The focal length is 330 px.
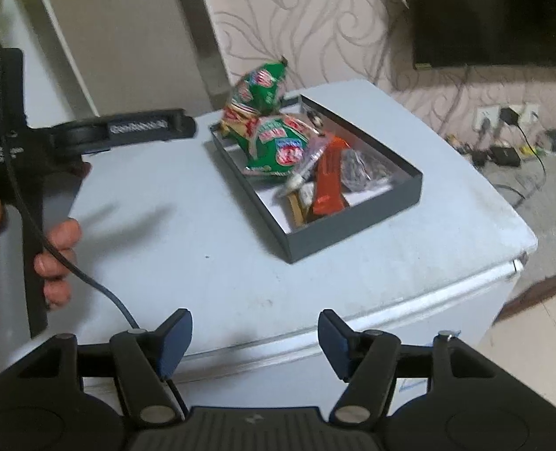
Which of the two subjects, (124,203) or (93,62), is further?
(93,62)

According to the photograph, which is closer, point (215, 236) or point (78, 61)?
point (215, 236)

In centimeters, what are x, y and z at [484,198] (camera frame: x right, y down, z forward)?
(26.1, -3.6, 35.7)

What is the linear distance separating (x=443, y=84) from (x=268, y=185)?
2.394 feet

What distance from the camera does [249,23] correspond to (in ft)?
2.190

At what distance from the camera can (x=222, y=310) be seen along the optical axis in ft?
1.027

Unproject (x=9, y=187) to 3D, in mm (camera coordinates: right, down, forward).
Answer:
(-153, -24, 143)

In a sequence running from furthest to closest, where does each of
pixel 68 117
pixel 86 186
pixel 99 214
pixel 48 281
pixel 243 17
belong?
pixel 68 117 > pixel 243 17 > pixel 86 186 > pixel 99 214 > pixel 48 281

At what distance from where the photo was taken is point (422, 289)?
0.950 feet

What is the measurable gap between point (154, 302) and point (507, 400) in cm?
34.1

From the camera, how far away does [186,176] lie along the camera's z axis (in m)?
0.503

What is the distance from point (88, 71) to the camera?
616 mm

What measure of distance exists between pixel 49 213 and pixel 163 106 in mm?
622

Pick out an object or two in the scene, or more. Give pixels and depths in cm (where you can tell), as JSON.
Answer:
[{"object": "table", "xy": [190, 249], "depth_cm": 38.2}, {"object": "orange wrapper", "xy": [329, 179], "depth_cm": 35.6}, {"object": "whole tray", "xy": [348, 231], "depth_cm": 34.3}, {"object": "clear packet", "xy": [365, 170]}]

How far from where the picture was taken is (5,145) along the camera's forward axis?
122 mm

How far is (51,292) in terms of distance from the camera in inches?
6.94

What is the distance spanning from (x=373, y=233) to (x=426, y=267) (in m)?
0.071

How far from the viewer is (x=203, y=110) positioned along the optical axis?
744 mm
